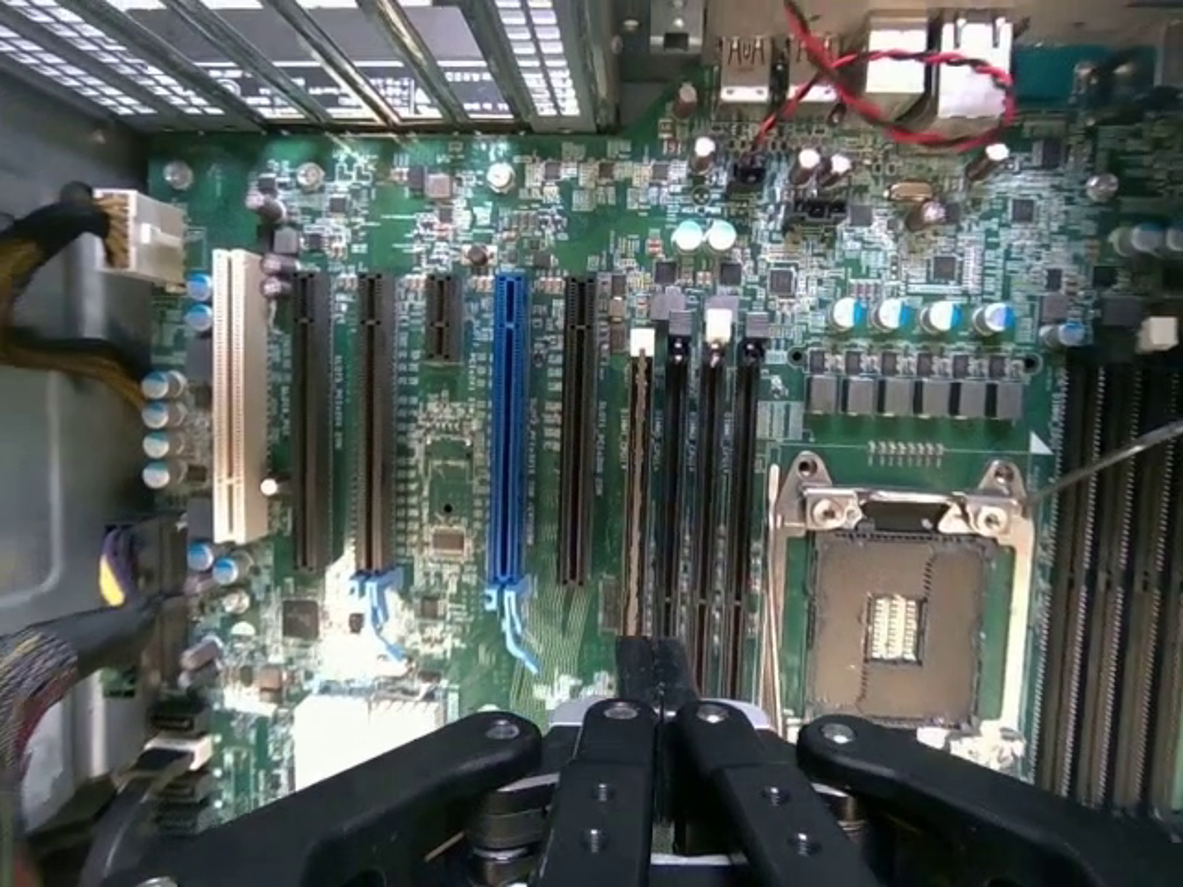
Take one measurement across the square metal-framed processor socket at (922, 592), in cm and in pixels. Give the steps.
True size ≈ 6.6 cm
Edge pixels: (807, 588), (1030, 596)
Size in the image = √((1030 − 807)² + (596 − 588)²) = 223 px
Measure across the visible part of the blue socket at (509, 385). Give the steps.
True size ≈ 9.0 cm
Edge pixels: (505, 585), (512, 272)
Size in the image = √((512 − 505)² + (585 − 272)²) = 313 px
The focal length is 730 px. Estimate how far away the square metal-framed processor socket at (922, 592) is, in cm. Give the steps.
Distance from the camera = focal length × true size ÷ size in the image = 730 × 6.6 ÷ 223 = 21.6 cm
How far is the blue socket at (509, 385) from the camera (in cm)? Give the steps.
Distance from the camera = focal length × true size ÷ size in the image = 730 × 9.0 ÷ 313 = 21.0 cm
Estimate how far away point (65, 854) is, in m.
0.23
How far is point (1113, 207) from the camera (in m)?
0.20
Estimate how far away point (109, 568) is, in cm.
19.4
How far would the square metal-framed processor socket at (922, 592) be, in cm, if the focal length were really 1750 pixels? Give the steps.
Distance from the camera = focal length × true size ÷ size in the image = 1750 × 6.6 ÷ 223 = 51.8 cm
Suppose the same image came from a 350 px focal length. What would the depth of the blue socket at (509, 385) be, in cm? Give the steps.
Distance from the camera = focal length × true size ÷ size in the image = 350 × 9.0 ÷ 313 = 10.1 cm
